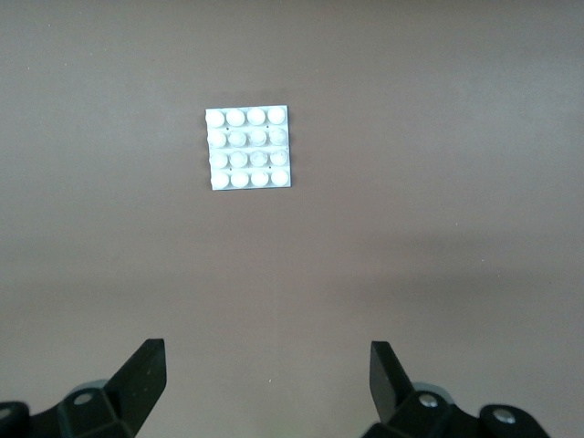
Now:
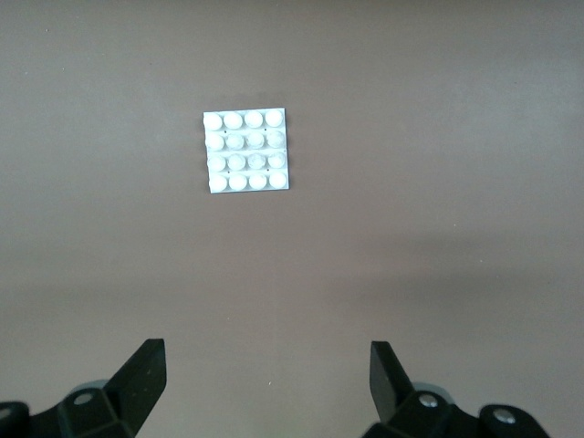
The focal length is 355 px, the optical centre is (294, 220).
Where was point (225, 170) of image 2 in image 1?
[227, 167]
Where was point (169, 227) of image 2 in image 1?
[170, 224]
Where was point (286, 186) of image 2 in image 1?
[287, 184]
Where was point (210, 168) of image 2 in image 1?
[212, 165]
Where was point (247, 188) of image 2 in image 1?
[249, 185]
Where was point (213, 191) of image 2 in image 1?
[214, 188]
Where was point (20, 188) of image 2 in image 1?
[22, 183]
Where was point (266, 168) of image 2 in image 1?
[268, 165]
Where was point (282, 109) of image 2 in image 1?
[284, 107]
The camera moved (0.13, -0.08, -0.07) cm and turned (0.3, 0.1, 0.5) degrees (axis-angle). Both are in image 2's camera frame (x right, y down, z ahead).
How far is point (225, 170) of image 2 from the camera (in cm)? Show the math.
In image 1: (227, 167)
Lens distortion: small
Without the rotation = (227, 167) rotated by (-0.3, -0.1, -0.5) degrees = (226, 169)
Parallax in x = 226 − 225 = 1 px, too small to triangulate
Estimated depth ≈ 57.0 cm
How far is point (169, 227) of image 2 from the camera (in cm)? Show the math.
In image 1: (170, 224)
Lens distortion: small
Without the rotation = (170, 224) rotated by (-0.3, -0.1, -0.5) degrees = (169, 227)
Parallax in x = 169 − 169 = 0 px, too small to triangulate
Estimated depth ≈ 59.0 cm
